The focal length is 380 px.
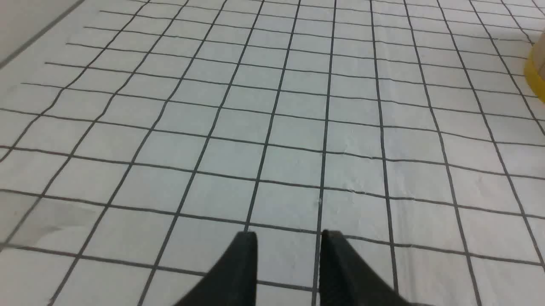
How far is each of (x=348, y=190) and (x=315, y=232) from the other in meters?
0.046

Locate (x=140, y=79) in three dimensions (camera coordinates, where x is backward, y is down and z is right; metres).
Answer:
(-0.370, -0.075, -0.129)

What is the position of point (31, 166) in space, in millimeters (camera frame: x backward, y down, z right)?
(-287, 7, -180)

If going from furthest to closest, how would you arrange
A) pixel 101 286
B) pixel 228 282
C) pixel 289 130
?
pixel 289 130, pixel 101 286, pixel 228 282

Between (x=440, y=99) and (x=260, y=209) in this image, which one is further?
(x=440, y=99)

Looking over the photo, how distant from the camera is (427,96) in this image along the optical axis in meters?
0.375

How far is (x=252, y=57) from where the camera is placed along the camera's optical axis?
41.2 centimetres

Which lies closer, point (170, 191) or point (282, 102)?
point (170, 191)

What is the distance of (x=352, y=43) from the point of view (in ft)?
1.454

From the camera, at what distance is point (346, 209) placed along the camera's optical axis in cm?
27.2

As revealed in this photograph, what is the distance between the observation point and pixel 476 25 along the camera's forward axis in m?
0.493

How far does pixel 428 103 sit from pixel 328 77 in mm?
99

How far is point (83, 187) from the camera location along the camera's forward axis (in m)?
0.275

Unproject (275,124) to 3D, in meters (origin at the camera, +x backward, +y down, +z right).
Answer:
(-0.335, -0.029, 0.001)

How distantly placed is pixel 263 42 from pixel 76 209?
269 millimetres

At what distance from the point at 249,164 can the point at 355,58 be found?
0.200 m

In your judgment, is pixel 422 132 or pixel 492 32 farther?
pixel 492 32

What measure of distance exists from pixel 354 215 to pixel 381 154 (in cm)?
6.9

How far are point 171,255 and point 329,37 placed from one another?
12.59 inches

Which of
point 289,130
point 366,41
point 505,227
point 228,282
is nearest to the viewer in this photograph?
point 228,282

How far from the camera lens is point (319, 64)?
16.07 inches

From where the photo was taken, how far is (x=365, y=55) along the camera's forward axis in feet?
1.397

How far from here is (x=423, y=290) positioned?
231mm
